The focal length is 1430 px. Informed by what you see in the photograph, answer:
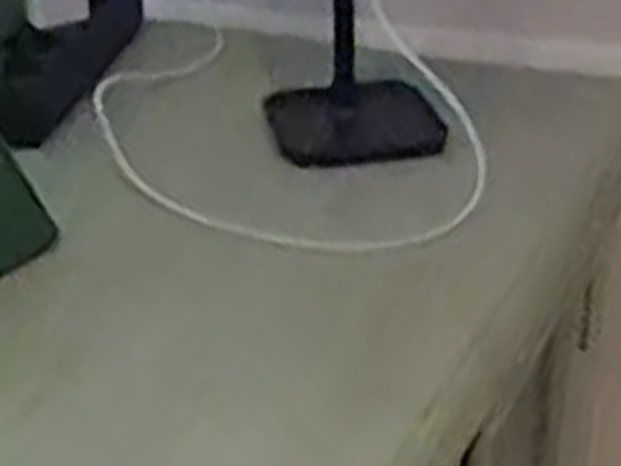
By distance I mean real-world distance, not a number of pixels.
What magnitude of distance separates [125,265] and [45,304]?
0.147ft

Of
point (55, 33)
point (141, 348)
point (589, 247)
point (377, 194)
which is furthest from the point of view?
point (589, 247)

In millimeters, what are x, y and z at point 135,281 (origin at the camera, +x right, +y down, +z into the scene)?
(-82, 23, 668)

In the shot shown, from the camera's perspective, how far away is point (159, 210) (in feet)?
2.402

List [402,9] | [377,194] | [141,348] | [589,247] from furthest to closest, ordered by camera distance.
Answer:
[589,247] > [402,9] > [377,194] > [141,348]

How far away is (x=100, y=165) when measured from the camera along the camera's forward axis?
77.2 cm

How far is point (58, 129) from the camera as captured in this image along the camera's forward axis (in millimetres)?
805

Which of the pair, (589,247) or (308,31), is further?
(589,247)

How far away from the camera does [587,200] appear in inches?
42.77

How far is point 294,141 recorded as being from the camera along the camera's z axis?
85.0cm

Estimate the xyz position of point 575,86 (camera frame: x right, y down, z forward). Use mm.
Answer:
(174, -97, 961)

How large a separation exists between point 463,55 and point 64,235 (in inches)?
14.70

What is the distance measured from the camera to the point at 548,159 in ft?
3.443

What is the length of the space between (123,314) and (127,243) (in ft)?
0.180

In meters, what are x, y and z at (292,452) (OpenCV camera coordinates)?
(-0.007, 0.088, 0.572)

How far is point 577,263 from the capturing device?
115.4cm

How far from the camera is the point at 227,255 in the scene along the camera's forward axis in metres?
0.675

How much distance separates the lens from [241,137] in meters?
0.838

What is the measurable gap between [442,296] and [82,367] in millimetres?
163

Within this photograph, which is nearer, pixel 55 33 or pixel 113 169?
pixel 113 169

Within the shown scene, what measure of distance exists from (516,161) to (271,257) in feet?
1.416

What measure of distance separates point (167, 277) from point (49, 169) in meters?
0.152

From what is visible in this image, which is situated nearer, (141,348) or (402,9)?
(141,348)
